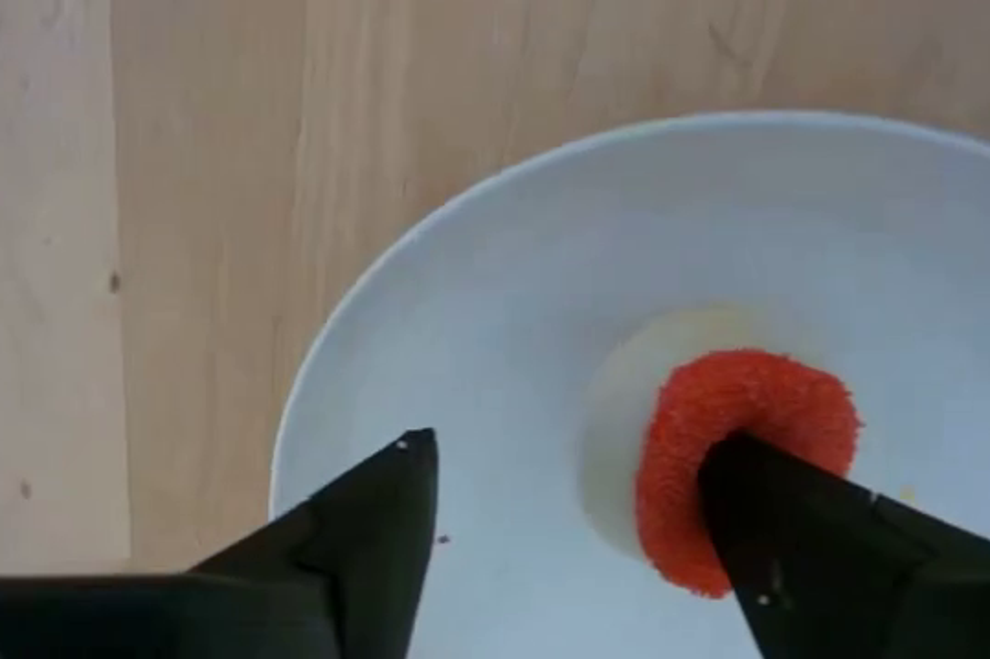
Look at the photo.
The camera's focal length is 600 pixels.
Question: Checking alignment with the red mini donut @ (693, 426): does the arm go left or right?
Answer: right

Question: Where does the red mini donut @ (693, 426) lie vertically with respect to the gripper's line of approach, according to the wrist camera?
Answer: 0.3 in up

